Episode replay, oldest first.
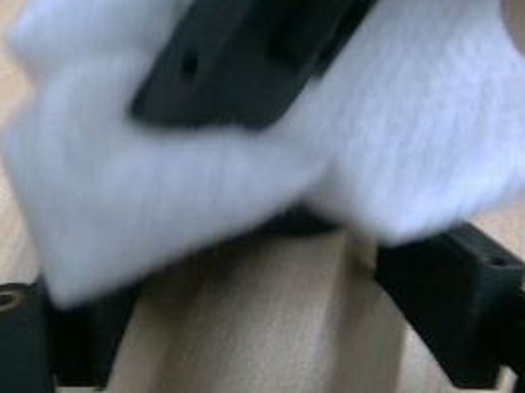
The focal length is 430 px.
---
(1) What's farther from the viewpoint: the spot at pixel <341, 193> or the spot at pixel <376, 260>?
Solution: the spot at pixel <376, 260>
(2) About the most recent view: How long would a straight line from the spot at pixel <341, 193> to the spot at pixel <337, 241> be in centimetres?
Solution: approximately 5.2 cm
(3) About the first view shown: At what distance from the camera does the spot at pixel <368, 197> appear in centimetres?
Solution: approximately 6.3 cm
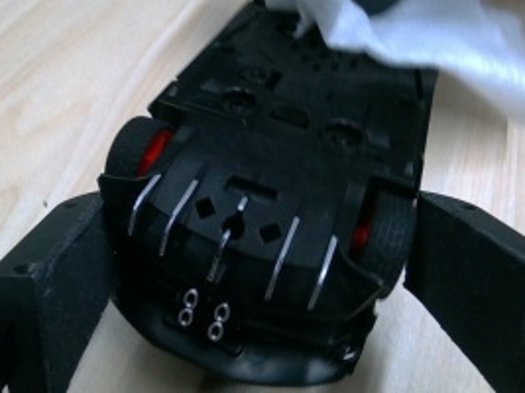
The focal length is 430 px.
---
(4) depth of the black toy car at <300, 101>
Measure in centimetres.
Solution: approximately 9.6 cm
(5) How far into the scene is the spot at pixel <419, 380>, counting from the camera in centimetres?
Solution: approximately 11.6 cm
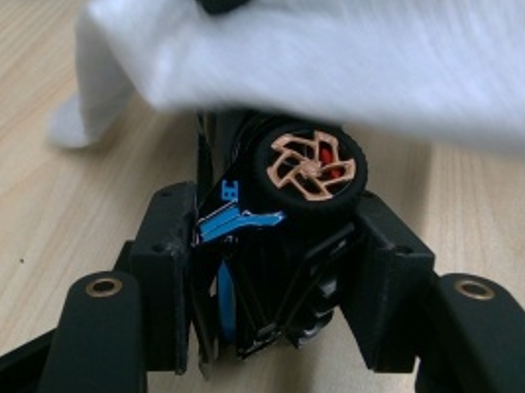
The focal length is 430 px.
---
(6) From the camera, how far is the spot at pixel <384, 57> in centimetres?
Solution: approximately 9.4 cm
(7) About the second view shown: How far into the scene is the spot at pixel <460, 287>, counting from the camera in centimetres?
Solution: approximately 8.2 cm
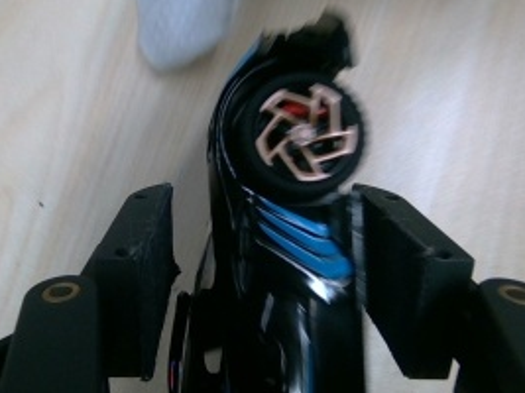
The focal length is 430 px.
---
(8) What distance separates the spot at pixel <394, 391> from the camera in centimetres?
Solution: approximately 12.9 cm
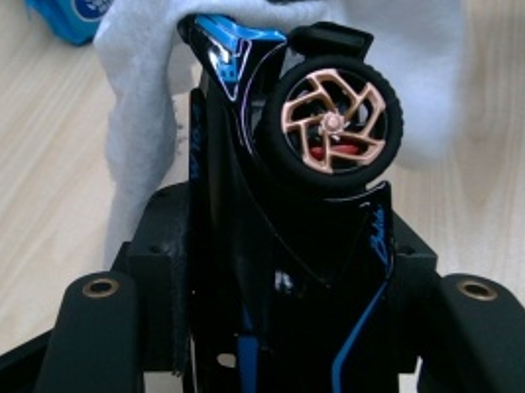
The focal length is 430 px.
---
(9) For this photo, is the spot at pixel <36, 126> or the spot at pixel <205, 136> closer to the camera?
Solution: the spot at pixel <205, 136>
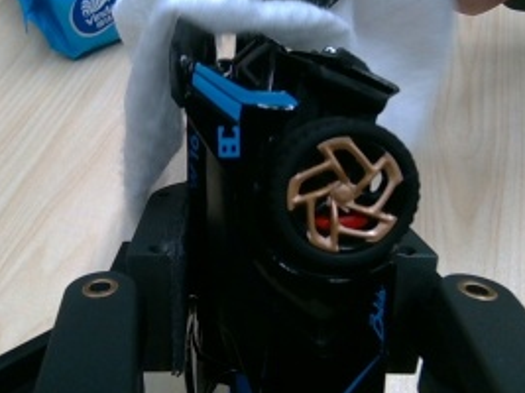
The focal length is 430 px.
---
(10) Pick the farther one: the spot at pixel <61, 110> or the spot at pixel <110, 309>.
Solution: the spot at pixel <61, 110>
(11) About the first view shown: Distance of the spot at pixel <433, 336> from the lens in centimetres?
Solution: approximately 7.0 cm
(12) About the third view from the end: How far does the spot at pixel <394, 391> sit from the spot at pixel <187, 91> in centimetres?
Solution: approximately 11.2 cm
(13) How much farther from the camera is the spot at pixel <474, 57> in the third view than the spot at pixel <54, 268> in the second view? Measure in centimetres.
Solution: 2.9 cm
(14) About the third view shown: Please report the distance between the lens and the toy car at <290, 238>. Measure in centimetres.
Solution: approximately 7.8 cm
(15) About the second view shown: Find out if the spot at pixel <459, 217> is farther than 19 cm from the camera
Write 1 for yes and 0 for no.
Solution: 0
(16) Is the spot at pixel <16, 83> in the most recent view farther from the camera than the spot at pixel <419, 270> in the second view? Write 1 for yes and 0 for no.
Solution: 1
